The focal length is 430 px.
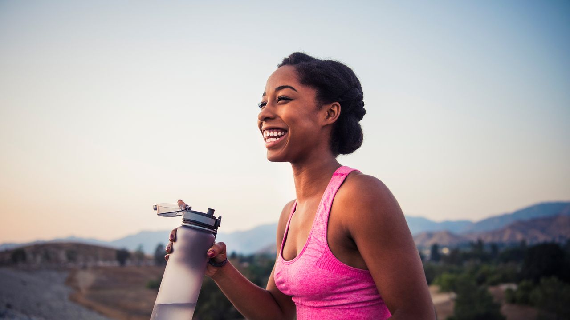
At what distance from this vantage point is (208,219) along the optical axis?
2.07 metres

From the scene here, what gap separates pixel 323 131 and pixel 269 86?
401 millimetres

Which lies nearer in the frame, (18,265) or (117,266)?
(18,265)

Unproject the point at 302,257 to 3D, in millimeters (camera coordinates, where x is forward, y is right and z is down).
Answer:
(2033, 83, 462)

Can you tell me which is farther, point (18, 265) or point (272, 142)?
point (18, 265)

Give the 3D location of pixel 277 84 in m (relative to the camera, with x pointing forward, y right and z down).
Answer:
(2.39, -0.04, -0.42)

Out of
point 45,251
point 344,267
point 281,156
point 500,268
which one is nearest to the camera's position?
point 344,267

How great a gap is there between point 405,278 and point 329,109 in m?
1.00

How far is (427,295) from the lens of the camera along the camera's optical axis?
174 cm

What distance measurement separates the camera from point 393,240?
5.75ft

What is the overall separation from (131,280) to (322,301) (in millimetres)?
71075

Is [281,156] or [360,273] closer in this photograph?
[360,273]

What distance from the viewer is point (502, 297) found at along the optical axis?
145 ft

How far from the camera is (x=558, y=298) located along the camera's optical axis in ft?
104

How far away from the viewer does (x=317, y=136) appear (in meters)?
2.34

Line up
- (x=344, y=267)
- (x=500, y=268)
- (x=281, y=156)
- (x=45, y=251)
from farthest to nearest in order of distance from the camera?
(x=45, y=251) → (x=500, y=268) → (x=281, y=156) → (x=344, y=267)

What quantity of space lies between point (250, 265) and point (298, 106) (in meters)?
59.5

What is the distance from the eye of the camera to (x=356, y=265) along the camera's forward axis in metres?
1.92

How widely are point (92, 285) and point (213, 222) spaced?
227 ft

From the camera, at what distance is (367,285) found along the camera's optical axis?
1929mm

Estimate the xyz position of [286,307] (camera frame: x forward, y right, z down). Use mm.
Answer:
(2676, 7, 921)

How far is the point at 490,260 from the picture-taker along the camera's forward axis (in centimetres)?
7775

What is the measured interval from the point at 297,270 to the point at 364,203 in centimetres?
50
